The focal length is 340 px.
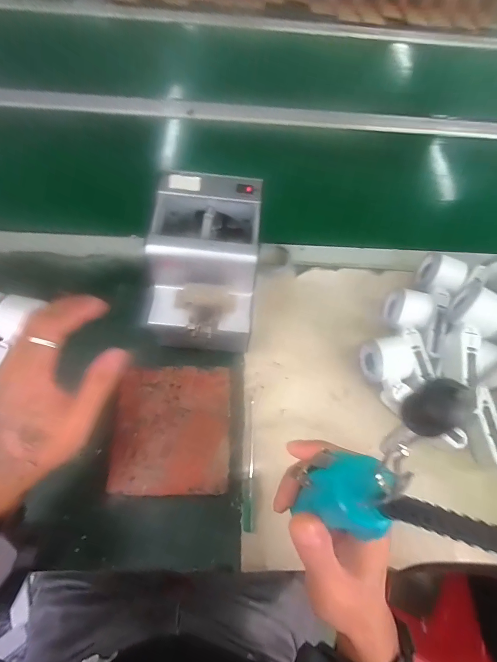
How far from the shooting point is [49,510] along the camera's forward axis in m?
0.372

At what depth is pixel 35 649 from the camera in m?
0.436

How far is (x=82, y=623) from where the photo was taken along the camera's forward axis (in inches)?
17.65

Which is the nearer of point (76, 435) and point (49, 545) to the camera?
point (76, 435)

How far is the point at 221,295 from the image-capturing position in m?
0.401

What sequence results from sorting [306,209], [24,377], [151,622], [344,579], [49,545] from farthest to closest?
[306,209] > [151,622] > [49,545] > [24,377] > [344,579]

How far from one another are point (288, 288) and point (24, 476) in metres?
0.385

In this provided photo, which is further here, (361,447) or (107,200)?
(107,200)

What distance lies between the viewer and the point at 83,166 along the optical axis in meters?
0.894

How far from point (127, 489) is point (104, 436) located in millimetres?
78

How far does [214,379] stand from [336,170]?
1.438ft

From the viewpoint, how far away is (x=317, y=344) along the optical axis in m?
0.491

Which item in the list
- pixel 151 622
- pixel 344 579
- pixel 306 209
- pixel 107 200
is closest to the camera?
pixel 344 579

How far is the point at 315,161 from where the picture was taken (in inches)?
23.30

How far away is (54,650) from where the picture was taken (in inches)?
16.87

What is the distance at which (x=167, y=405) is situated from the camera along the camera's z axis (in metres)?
0.397

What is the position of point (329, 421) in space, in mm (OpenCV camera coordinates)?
(106, 118, 443)

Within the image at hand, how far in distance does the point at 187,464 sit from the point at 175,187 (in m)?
0.312

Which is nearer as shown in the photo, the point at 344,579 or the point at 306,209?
the point at 344,579

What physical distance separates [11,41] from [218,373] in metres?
1.561

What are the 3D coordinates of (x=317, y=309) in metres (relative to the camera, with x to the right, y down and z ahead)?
(0.104, -0.033, 0.510)

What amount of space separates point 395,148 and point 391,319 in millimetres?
320

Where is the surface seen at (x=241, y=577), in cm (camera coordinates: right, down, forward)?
(-1.0, 35.5, 48.7)
